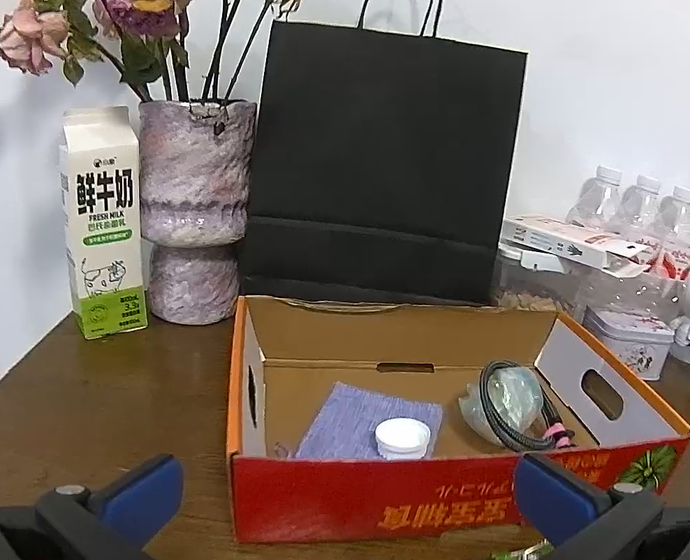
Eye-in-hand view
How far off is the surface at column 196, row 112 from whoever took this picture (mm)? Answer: 466 millimetres
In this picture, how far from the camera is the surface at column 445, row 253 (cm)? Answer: 52.2 centimetres
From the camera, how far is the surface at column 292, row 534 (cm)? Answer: 28.1 centimetres
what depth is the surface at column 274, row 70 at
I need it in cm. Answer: 47.5 centimetres
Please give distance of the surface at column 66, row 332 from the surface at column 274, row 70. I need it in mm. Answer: 349 millimetres
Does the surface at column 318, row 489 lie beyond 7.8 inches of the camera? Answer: yes
